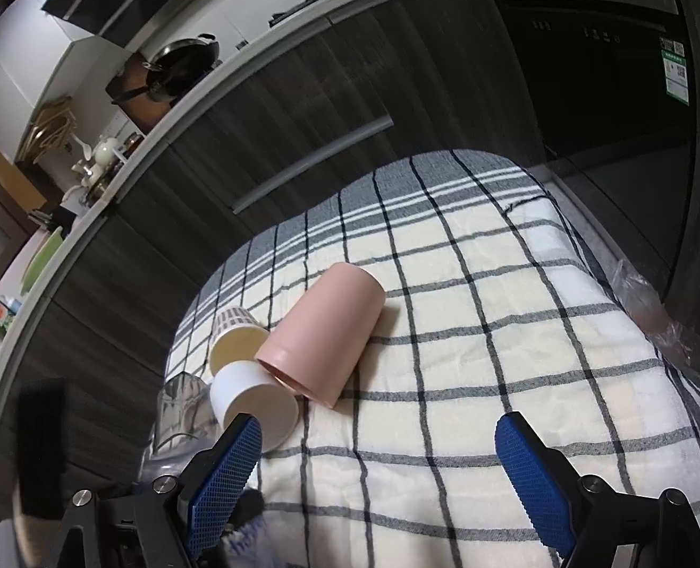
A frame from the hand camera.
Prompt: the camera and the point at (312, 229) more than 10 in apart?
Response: Yes

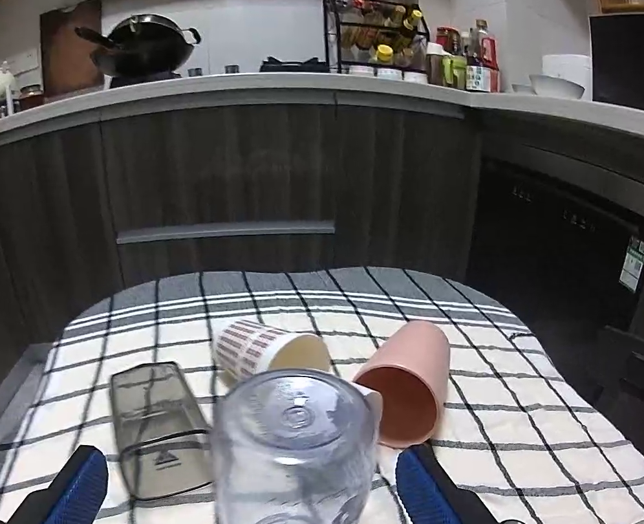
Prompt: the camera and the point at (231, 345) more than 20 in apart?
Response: No

